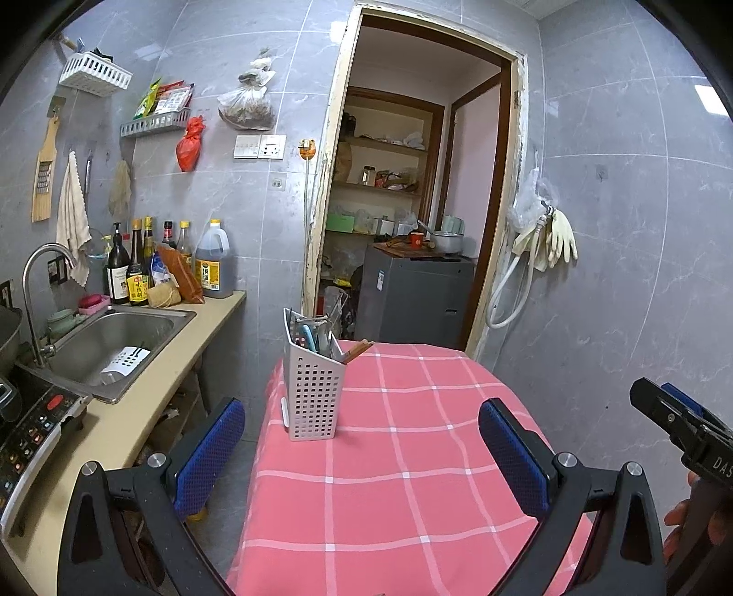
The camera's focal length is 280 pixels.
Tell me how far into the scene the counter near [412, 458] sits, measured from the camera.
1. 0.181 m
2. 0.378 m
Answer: 2
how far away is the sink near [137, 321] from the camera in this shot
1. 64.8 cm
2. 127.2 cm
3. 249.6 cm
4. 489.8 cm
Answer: 1
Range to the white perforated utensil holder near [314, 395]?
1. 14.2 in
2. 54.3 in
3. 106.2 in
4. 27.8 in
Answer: 1
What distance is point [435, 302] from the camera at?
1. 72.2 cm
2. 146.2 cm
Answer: 2
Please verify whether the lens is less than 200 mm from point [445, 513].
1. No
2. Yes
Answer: 1
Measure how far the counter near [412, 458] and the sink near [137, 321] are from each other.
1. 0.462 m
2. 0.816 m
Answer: 2
